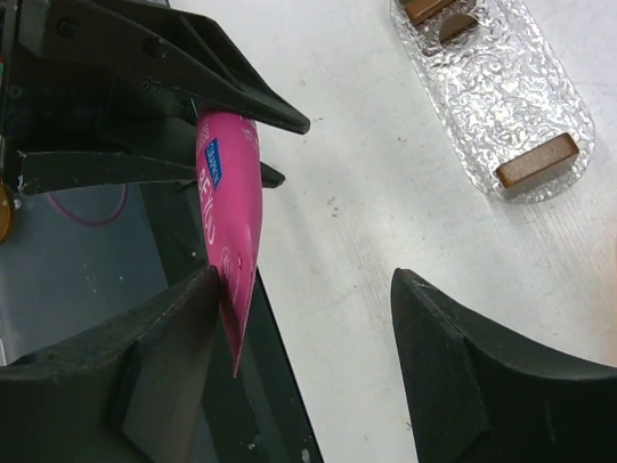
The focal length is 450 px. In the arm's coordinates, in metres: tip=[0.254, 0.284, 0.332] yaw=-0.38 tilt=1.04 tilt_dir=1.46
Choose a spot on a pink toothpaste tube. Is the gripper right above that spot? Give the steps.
Pink toothpaste tube: at (227, 143)
Where the gripper would land: (445, 273)
Error right in the picture ≈ -0.039 m
Error up in the picture ≈ 0.053 m
Picture right, in the arm's axes = (cos(yaw), sin(yaw)) = (cos(-0.38), sin(-0.38)) = (0.929, -0.371)
Picture up, in the arm's axes = (-sin(yaw), cos(yaw)) = (0.371, 0.929)
Move = error right × picture right + error up × picture up = -0.039 × (0.929, -0.371) + 0.053 × (0.371, 0.929) = (-0.017, 0.064) m
Target = tip + move = (0.254, 0.284) + (-0.017, 0.064) = (0.237, 0.348) m
Length of the move = √((-0.017)² + 0.064²) = 0.066 m
Lined up (within 0.02 m)? 0.066 ≥ 0.02, so no
